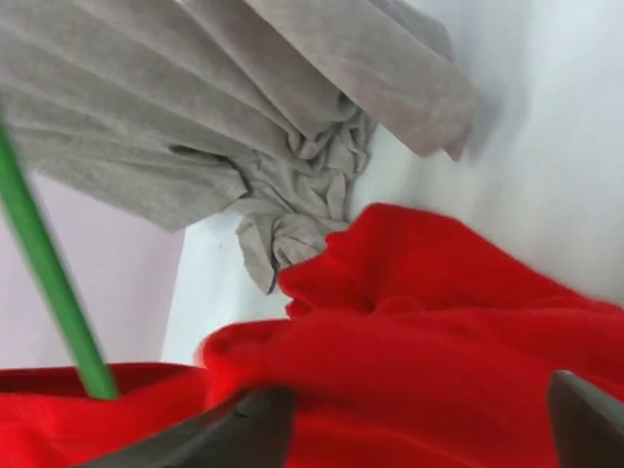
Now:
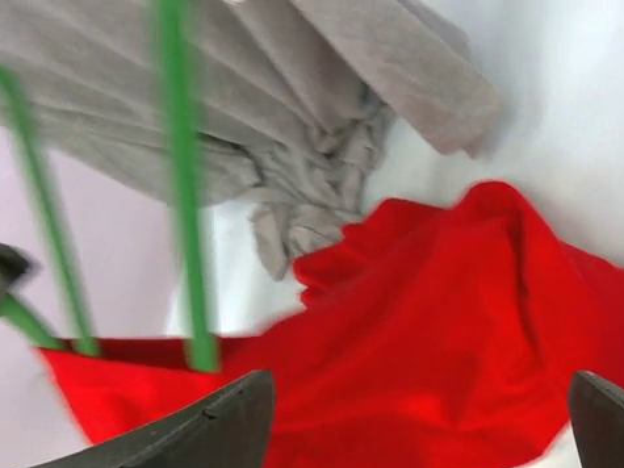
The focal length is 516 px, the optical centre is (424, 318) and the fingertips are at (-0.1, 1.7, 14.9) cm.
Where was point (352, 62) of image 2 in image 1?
[312, 60]
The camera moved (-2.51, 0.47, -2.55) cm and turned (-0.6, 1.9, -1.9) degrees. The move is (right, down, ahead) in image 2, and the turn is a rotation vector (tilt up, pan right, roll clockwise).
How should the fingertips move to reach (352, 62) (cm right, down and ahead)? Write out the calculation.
Same point in image 1: (312, 60)
Lens distortion: small
With the camera's turn undone = (312, 60) rotated by (0.6, -1.9, 1.9) degrees = (302, 47)
Shift in x = 302 − 352 = -50 px
Pixels from centre = 302 − 424 = -122 px
Depth = (focal length × move right − pixels from centre × move ahead) ÷ shift = (516 × (-2.51) − (-122) × (-2.55)) ÷ (-50) = (-1295.16 − 311.1) ÷ (-50) = -1606.26 ÷ (-50) = 32.1 cm
Right of the camera ≈ -4.6 cm
Down from the camera ≈ -16.1 cm
From the fingertips = (right, down, depth) − fingertips = (-4.6, -16.1, 32.1) − (-0.1, 1.7, 14.9) = (-4.5, -17.8, 17.2) cm
If I closed now, would that point be between the fingertips? no
